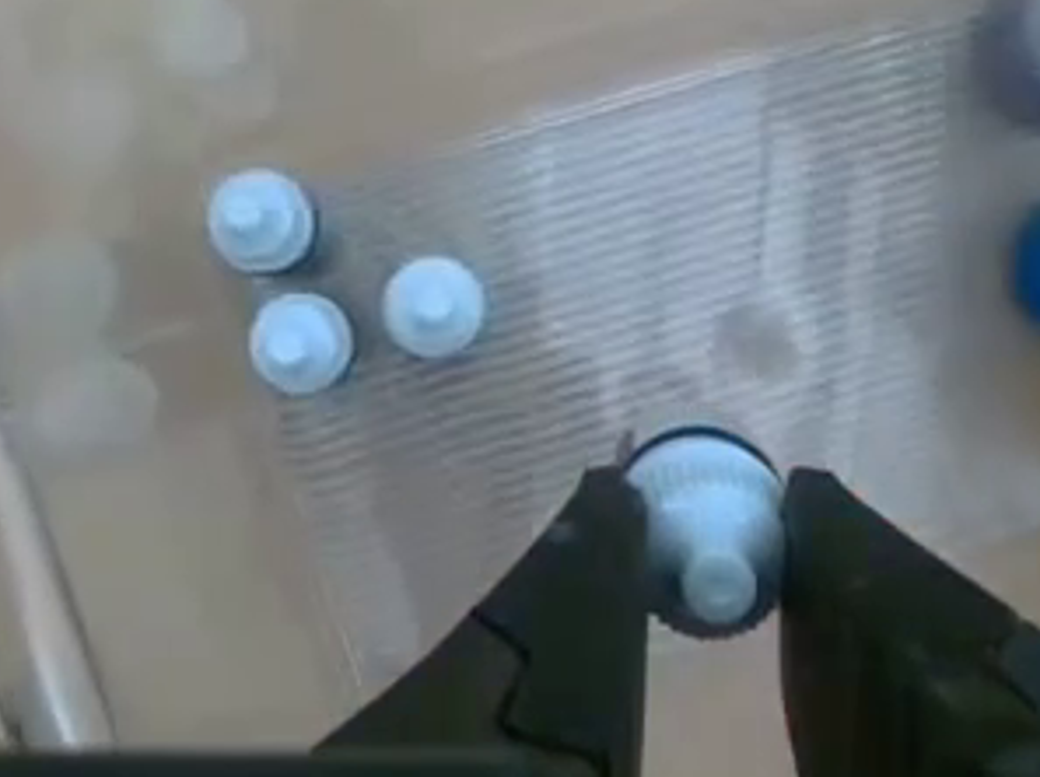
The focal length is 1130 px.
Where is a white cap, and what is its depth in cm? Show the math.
Location: (435, 295)
Edge pixels: (383, 308), (484, 308)
Apparent size = 484 - 383 = 101 px
Actual size ≈ 1.8 cm
Distance from the camera = focal length · actual size / apparent size = 1130 · 1.8 / 101 = 20.1 cm
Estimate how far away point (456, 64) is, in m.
0.23
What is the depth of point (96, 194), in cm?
22.4
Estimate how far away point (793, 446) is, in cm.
24.4
